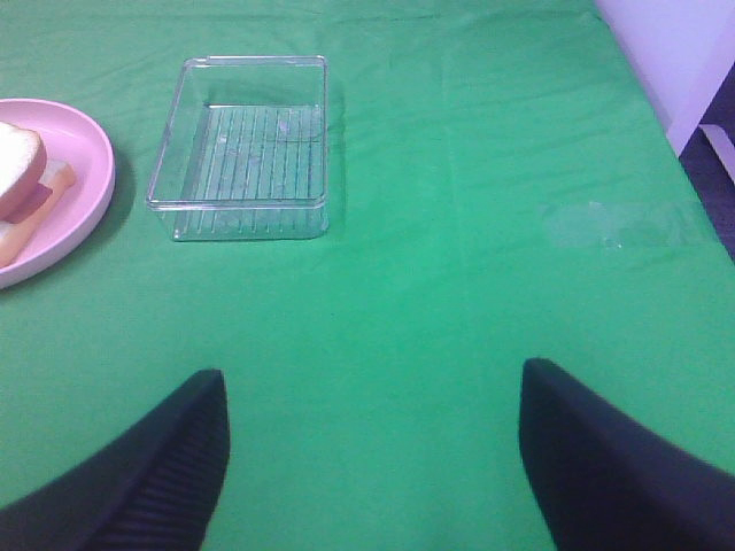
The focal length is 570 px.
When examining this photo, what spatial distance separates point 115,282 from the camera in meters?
0.422

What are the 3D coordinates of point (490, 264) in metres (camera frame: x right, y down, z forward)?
(0.094, 0.007, 0.437)

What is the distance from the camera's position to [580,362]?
0.386m

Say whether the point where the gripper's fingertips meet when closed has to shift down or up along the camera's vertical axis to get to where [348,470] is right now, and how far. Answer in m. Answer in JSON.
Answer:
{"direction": "down", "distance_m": 0.095}

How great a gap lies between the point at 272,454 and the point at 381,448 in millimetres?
65

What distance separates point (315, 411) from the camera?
1.187ft

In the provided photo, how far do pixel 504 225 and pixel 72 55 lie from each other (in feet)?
1.566

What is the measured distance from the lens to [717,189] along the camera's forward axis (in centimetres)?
153.1

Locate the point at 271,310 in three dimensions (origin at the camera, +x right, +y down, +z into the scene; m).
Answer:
(-0.068, 0.040, 0.409)

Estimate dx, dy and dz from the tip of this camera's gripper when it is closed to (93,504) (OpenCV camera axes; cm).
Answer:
(-3.4, -0.1, -5.0)

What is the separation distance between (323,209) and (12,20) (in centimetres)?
47.3

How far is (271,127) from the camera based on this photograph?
0.536m

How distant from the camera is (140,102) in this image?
55.6 cm

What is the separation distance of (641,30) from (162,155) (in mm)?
537

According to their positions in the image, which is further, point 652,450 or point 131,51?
point 131,51

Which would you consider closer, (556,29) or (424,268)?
(424,268)

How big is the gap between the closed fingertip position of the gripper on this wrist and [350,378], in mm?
261

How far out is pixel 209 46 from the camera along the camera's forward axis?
2.027ft

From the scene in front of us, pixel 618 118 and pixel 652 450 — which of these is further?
pixel 618 118

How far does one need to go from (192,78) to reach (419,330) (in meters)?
0.323

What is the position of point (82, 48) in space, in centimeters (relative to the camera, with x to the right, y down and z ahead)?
(-30.1, -21.8, 61.1)

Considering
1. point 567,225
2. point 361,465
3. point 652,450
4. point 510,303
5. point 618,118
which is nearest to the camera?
point 652,450

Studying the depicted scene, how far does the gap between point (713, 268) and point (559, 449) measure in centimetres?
40.8

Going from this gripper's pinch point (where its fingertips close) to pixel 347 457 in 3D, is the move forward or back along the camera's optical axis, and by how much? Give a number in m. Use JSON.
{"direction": "forward", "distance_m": 0.224}

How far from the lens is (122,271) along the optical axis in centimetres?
42.9

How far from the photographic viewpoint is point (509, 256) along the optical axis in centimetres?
44.2

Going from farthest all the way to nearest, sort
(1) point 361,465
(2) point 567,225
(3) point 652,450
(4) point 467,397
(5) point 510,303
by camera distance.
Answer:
(2) point 567,225 → (5) point 510,303 → (4) point 467,397 → (1) point 361,465 → (3) point 652,450
